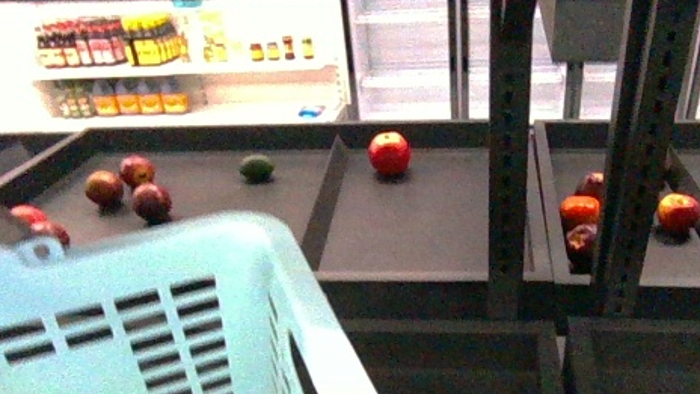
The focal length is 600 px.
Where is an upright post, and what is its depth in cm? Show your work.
Position in the image: (512, 136)
Edges: (490, 155), (526, 156)
Size in the image = √((526 - 490)² + (156 - 155)²) = 36 px
Actual size ≈ 4.3 cm
Distance = focal length · actual size / size in the image = 600 · 4.3 / 36 = 71.7 cm
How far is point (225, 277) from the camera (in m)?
0.358
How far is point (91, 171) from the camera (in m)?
1.456
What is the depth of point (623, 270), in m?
0.772
